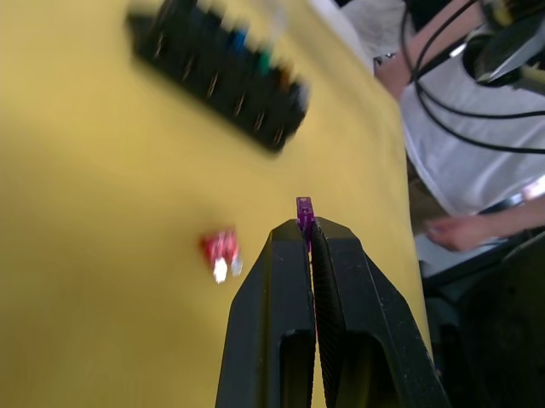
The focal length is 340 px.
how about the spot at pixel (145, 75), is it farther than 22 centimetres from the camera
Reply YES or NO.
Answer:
NO
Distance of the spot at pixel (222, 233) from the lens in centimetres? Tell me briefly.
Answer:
The depth is 14.7 centimetres.
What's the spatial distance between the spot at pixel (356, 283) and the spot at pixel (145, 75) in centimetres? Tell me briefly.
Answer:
That's roughly 14.6 centimetres.
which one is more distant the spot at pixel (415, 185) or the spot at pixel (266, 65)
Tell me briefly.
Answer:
The spot at pixel (415, 185), I'd say.
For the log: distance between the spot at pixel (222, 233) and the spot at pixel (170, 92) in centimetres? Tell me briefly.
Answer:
My estimate is 7.8 centimetres.
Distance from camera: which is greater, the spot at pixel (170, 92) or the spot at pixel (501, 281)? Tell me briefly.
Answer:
The farther one is the spot at pixel (501, 281).
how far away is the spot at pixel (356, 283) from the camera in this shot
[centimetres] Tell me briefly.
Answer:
6.6 centimetres or so.
